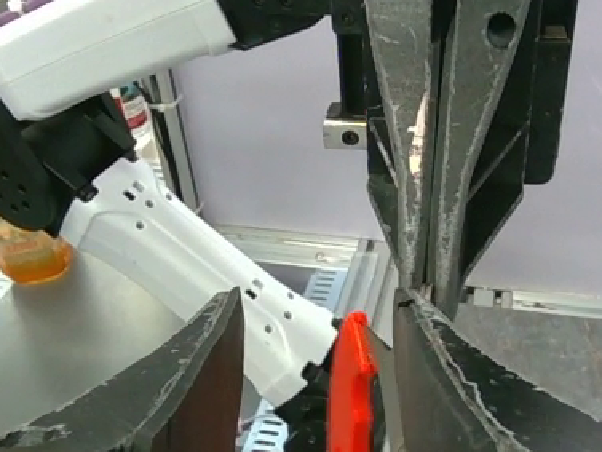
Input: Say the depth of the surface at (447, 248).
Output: 6.6 inches
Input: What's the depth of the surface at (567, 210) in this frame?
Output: 28.0 inches
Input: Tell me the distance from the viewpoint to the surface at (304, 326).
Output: 18.7 inches
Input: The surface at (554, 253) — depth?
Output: 29.5 inches
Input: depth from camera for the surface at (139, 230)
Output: 18.1 inches
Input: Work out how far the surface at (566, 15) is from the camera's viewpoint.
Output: 7.9 inches
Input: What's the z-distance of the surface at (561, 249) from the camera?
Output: 29.2 inches
